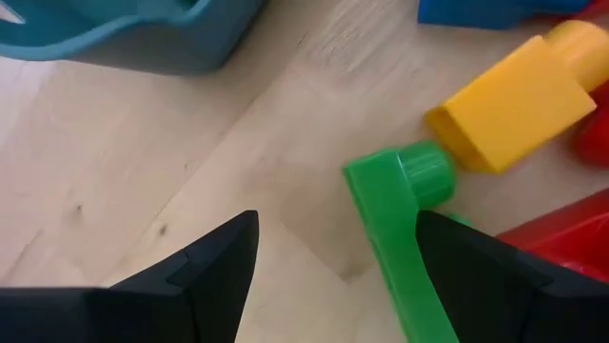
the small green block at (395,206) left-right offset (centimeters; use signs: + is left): -2
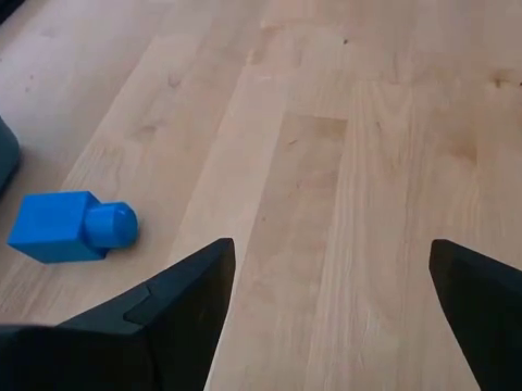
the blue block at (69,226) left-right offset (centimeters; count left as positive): 14
